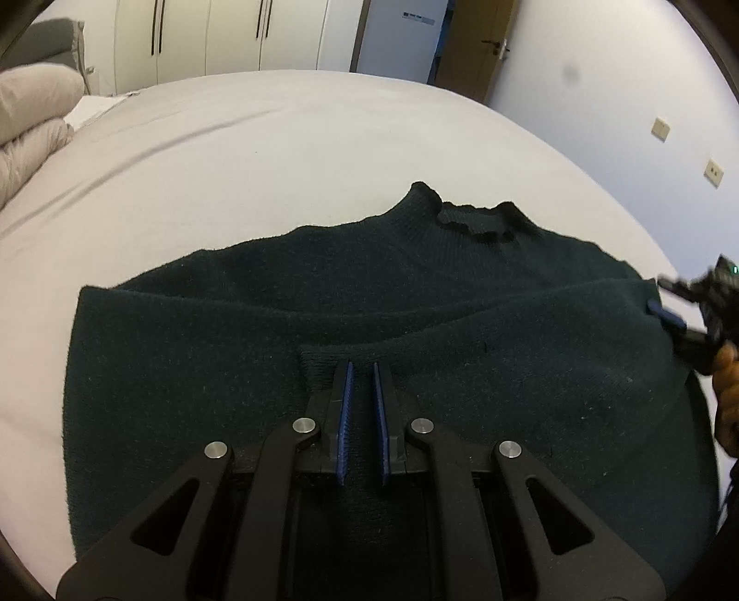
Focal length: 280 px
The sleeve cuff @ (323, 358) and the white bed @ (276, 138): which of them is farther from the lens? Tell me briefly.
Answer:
The white bed, it's more distant.
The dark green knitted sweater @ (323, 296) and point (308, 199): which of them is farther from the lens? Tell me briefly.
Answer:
Point (308, 199), it's more distant.
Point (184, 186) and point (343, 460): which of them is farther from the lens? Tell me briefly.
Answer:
Point (184, 186), it's more distant.
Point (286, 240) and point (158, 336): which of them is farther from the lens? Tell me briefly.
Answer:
Point (286, 240), it's more distant.
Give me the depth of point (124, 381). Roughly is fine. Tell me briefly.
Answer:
Around 9 centimeters.
